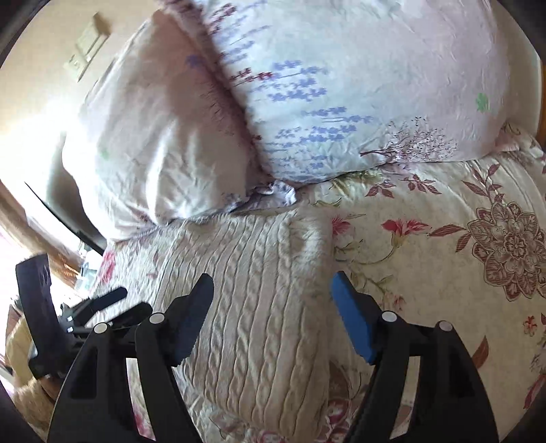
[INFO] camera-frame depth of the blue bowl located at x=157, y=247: no blue bowl in view
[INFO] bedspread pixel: x=443, y=239
